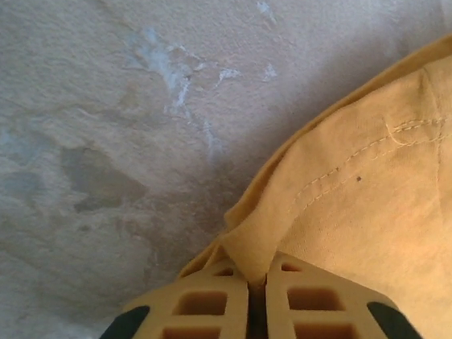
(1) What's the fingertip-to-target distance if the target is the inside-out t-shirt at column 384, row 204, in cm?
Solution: 5.2
